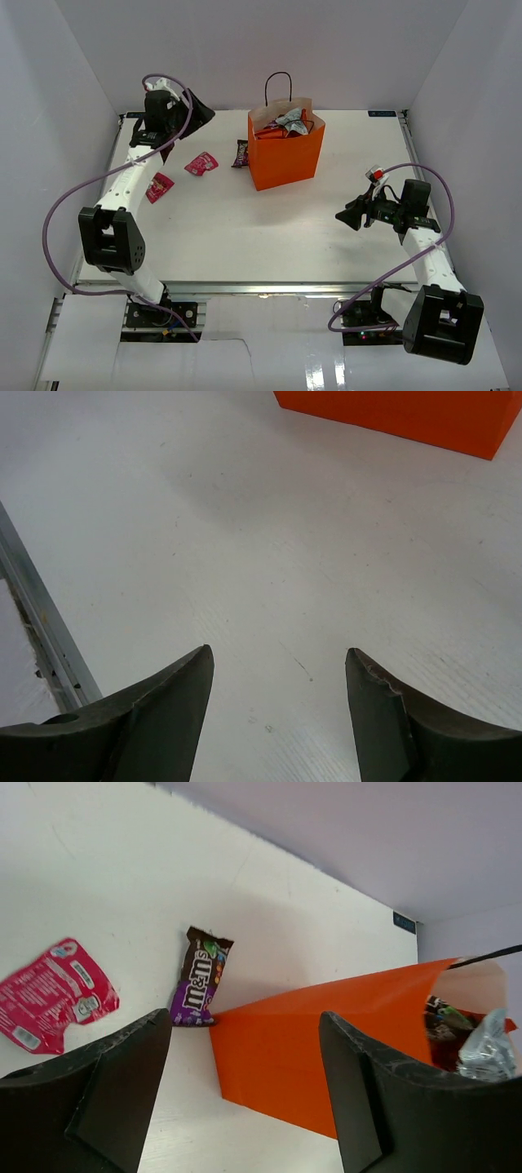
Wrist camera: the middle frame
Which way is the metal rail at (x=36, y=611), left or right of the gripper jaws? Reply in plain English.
The lateral correction needed for the metal rail at (x=36, y=611) is to the left.

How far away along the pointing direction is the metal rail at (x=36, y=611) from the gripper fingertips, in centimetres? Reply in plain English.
Depth-wise, along the approach, the metal rail at (x=36, y=611) lies in front of the fingers by 16.6 centimetres.

